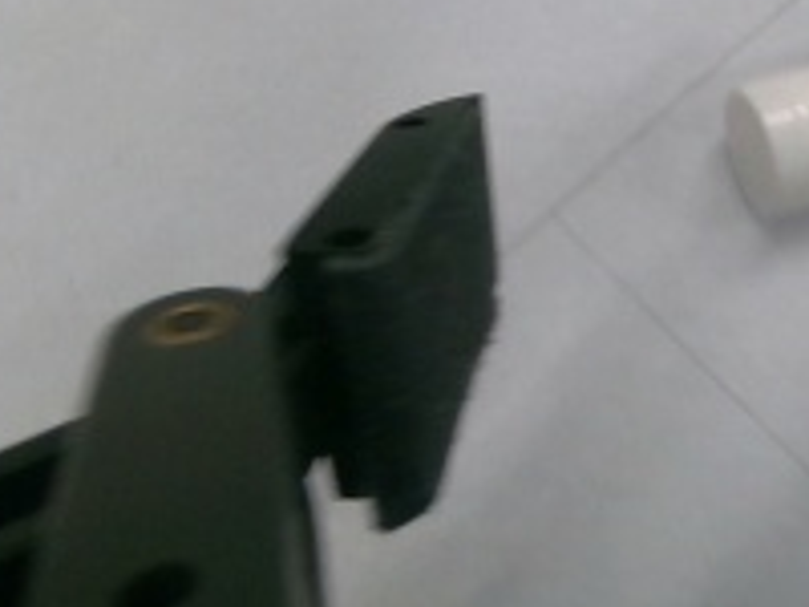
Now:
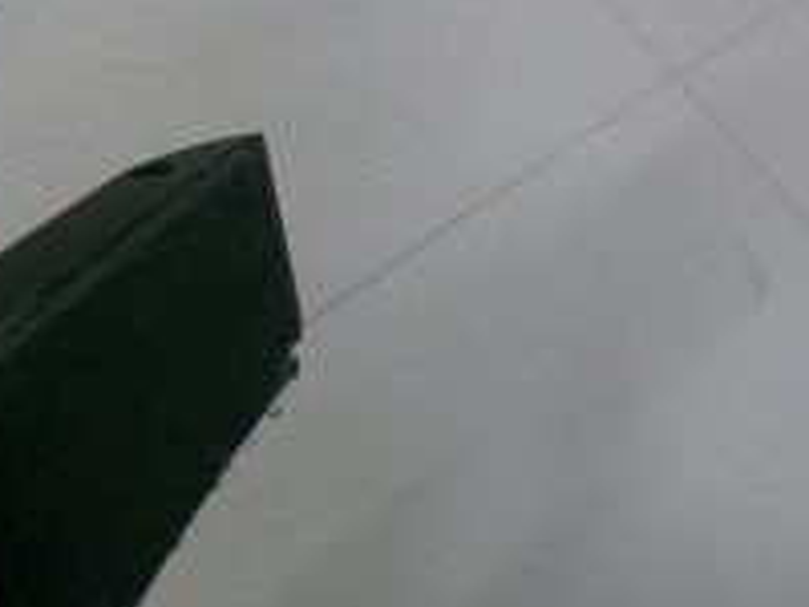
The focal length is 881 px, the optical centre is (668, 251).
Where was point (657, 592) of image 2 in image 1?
out of view
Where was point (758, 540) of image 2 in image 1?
out of view
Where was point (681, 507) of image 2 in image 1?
out of view
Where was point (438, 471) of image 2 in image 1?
out of view
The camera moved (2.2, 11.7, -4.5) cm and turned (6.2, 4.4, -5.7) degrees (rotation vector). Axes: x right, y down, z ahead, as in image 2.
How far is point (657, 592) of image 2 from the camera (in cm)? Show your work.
Match in image 1: out of view, so can't triangulate
Estimated depth ≈ 15.9 cm
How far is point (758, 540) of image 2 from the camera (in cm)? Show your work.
Match in image 1: out of view, so can't triangulate
Estimated depth ≈ 16.6 cm
